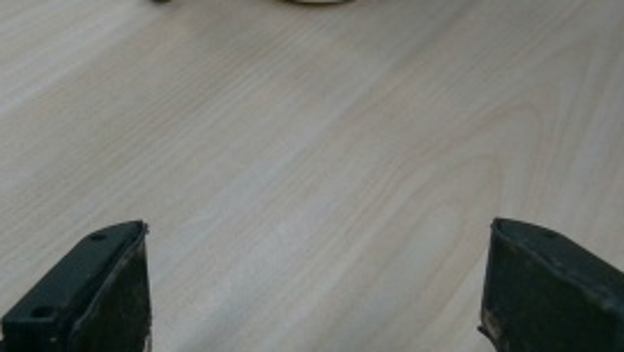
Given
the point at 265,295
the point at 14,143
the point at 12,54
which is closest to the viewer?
the point at 265,295

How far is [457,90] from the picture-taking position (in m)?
0.18

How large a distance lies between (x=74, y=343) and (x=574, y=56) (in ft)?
0.66

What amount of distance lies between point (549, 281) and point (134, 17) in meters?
0.17

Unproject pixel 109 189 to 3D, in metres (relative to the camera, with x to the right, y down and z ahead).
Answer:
(-0.060, 0.004, 0.144)

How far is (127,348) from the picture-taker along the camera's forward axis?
82mm

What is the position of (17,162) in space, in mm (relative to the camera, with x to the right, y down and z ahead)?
(-89, -4, 146)

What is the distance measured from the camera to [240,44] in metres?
0.19

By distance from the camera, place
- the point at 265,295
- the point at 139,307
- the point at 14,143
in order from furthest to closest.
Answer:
1. the point at 14,143
2. the point at 265,295
3. the point at 139,307

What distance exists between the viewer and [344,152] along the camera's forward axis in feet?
0.53

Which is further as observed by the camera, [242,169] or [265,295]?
[242,169]

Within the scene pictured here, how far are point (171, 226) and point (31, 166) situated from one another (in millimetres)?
49

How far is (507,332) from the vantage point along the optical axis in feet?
0.29

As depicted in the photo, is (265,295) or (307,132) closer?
(265,295)

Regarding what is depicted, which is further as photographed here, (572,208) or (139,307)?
(572,208)

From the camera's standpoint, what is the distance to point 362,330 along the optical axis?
12.6 cm

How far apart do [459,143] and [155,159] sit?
9.7 centimetres

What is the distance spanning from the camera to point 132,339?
8.4cm

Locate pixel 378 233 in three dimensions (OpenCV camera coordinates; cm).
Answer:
(1.9, 1.7, 14.4)

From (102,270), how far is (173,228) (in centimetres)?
6.3

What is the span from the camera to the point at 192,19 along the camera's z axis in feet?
0.63

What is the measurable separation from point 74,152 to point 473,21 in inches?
6.15

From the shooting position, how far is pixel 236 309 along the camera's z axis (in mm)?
126
